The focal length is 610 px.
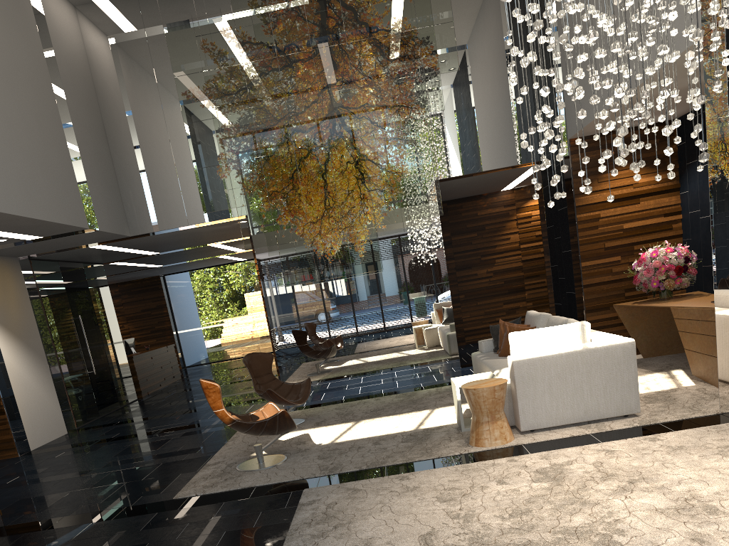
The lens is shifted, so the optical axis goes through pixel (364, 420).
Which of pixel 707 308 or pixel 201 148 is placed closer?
pixel 707 308

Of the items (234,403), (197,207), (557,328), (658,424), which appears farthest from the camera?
(234,403)

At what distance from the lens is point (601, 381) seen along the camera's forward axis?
5.21 m

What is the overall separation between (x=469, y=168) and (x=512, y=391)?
16.1 feet

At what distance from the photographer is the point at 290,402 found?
7137 millimetres

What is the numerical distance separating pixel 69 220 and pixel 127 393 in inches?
213

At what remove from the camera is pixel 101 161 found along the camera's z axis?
862cm

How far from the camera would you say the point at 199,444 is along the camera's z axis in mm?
7306

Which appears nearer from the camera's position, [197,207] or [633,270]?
[633,270]

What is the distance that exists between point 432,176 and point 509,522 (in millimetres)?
5869

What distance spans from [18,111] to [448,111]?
5464 mm

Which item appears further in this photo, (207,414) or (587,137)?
(207,414)

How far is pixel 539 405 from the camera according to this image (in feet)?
17.3

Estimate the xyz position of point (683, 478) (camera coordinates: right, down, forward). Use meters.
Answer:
(1.97, 0.36, 3.79)

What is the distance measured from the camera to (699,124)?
3.52 m

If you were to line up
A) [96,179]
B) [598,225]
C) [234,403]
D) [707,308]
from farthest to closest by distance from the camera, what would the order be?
[234,403] > [96,179] > [598,225] > [707,308]

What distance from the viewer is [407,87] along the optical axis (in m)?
7.85

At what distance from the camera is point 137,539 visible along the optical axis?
444cm

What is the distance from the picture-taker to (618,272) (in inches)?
309

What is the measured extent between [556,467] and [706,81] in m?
3.00

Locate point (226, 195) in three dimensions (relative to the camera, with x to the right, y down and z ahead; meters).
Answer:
(-1.85, -3.01, 8.19)

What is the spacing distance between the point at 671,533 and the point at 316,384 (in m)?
7.02

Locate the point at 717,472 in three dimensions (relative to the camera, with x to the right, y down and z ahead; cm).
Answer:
(219, 32, 380)
